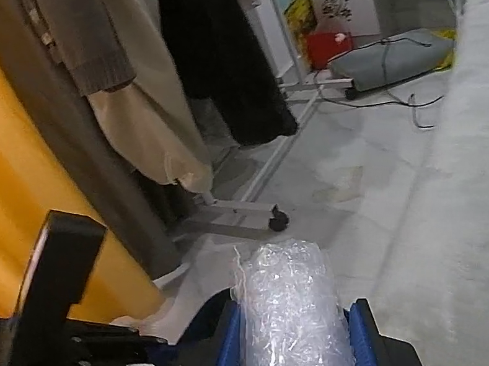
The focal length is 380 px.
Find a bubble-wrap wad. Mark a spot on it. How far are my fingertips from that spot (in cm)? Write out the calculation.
Where the fingertips would meet: at (299, 315), depth ≈ 12.9 cm
Bubble-wrap wad: at (298, 365), depth ≈ 9.2 cm
Ahead = object depth − fingertip depth = 9.2 − 12.9 = -3.7 cm
Right of the fingertips ≈ -0.1 cm
Down from the fingertips ≈ 0.3 cm
Total distance = √(ahead² + right² + down²) = √((-3.7)² + (-0.1)² + 0.3²) = 3.7 cm
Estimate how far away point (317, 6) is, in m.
1.54
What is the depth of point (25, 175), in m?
0.54
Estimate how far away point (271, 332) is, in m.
0.10
